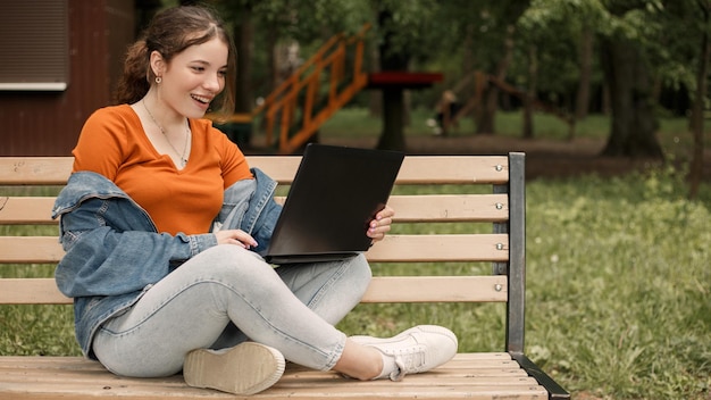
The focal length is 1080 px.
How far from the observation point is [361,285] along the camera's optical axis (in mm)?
3418

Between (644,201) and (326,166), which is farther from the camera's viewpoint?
(644,201)

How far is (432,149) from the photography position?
21.1 m

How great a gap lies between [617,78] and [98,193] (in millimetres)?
14687

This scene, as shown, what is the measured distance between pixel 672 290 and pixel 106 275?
3673mm

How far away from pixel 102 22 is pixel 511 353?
9.94 m

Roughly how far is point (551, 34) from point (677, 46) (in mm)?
3865

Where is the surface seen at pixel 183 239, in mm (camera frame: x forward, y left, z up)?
(3102, 493, -112)

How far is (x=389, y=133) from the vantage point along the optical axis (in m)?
18.6

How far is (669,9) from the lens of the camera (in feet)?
45.5

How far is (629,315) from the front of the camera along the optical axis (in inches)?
212

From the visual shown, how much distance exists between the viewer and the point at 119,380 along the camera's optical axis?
303 cm

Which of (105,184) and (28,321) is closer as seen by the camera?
(105,184)

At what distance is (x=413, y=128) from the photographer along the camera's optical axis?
31953 millimetres

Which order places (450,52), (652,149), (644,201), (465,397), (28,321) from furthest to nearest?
(450,52)
(652,149)
(644,201)
(28,321)
(465,397)

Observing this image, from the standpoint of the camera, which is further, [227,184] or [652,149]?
[652,149]

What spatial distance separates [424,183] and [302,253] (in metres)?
0.75

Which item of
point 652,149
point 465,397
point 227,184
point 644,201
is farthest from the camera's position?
point 652,149

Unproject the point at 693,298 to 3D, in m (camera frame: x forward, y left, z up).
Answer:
(5.62, -1.75, -0.51)

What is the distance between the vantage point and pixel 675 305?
5.50 m

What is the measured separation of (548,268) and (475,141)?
1878 cm

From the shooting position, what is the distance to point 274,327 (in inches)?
115

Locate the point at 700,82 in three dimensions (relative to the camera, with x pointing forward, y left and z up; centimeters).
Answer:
(1009, -321, 109)
